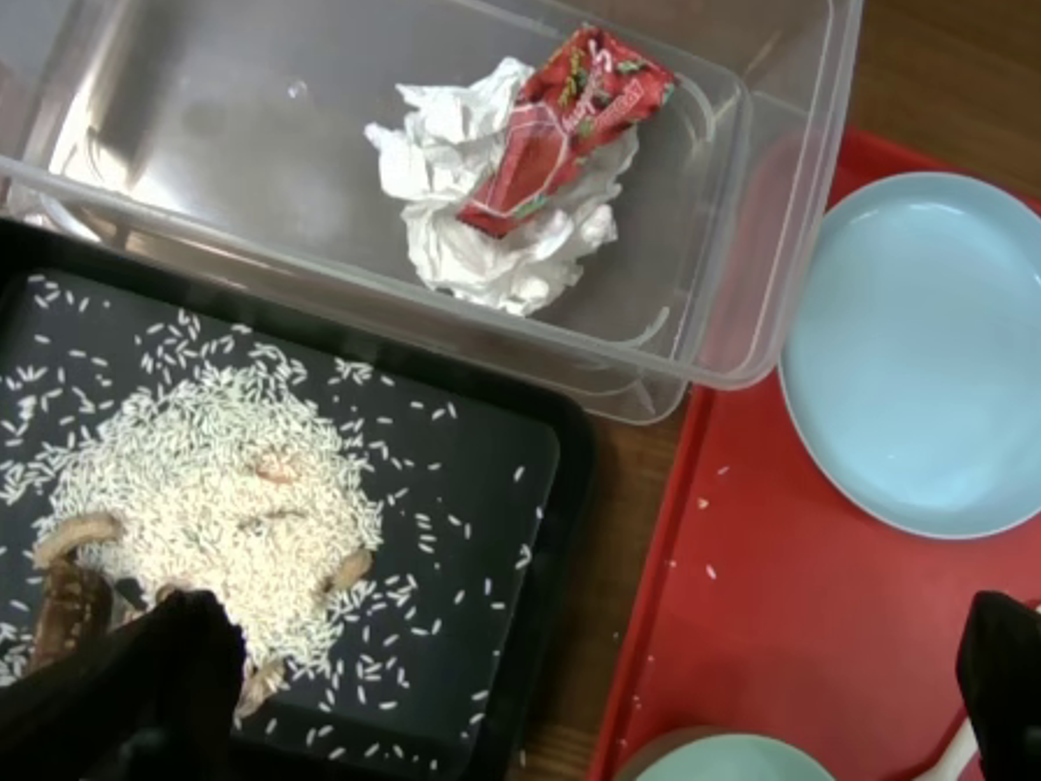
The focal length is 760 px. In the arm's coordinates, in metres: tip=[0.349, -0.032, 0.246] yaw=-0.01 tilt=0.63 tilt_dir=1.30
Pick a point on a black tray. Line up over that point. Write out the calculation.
Black tray: pixel (3, 280)
Where the gripper would land: (493, 520)
Error right in the picture ≈ -0.206 m
Error up in the picture ≈ 0.097 m
Picture right, in the arm's axes = (cos(yaw), sin(yaw)) = (cos(-0.01), sin(-0.01)) = (1.000, -0.010)
Picture up, in the arm's axes = (-sin(yaw), cos(yaw)) = (0.010, 1.000)
Move = error right × picture right + error up × picture up = -0.206 × (1.000, -0.010) + 0.097 × (0.010, 1.000) = (-0.205, 0.099) m
New position = tip + move = (0.349, -0.032) + (-0.205, 0.099) = (0.144, 0.067) m
Length of the move = √((-0.205)² + 0.099²) = 0.228 m
Lined up already (within 0.02 m)? 0.228 ≥ 0.02, so no
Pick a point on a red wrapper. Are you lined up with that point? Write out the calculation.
Red wrapper: pixel (596, 91)
Where the gripper would land: (493, 520)
Error right in the picture ≈ 0.038 m
Error up in the picture ≈ 0.193 m
Picture right, in the arm's axes = (cos(yaw), sin(yaw)) = (cos(-0.01), sin(-0.01)) = (1.000, -0.010)
Picture up, in the arm's axes = (-sin(yaw), cos(yaw)) = (0.010, 1.000)
Move = error right × picture right + error up × picture up = 0.038 × (1.000, -0.010) + 0.193 × (0.010, 1.000) = (0.040, 0.193) m
New position = tip + move = (0.349, -0.032) + (0.040, 0.193) = (0.389, 0.161) m
Length of the move = √(0.040² + 0.193²) = 0.197 m
Lined up (within 0.02 m)? 0.197 ≥ 0.02, so no
